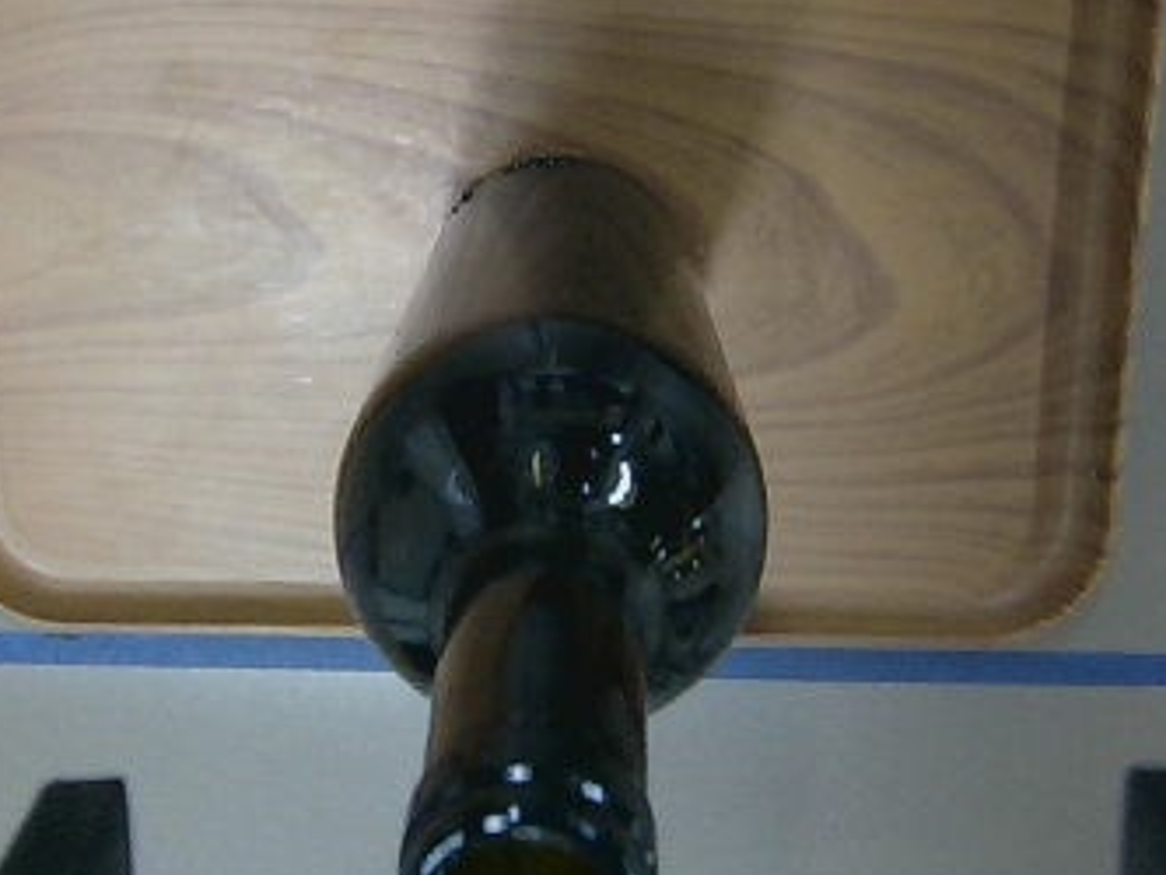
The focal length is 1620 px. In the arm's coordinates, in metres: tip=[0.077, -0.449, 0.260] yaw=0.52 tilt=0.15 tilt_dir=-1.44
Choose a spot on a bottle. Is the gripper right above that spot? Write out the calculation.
Bottle: at (554, 502)
Spot straight below the gripper: (603, 480)
Offset right in the picture ≈ -0.007 m
Offset up in the picture ≈ -0.003 m
Picture right, in the arm's axes = (cos(yaw), sin(yaw)) = (cos(0.52), sin(0.52)) = (0.868, 0.497)
Picture up, in the arm's axes = (-sin(yaw), cos(yaw)) = (-0.497, 0.868)
Move = offset right × picture right + offset up × picture up = -0.007 × (0.868, 0.497) + (-0.003) × (-0.497, 0.868) = (-0.005, -0.006) m
New position = tip + move = (0.077, -0.449) + (-0.005, -0.006) = (0.072, -0.455) m
Distance to move = √((-0.005)² + (-0.006)²) = 0.008 m
Lined up (within 0.02 m)? 0.008 < 0.02, so yes
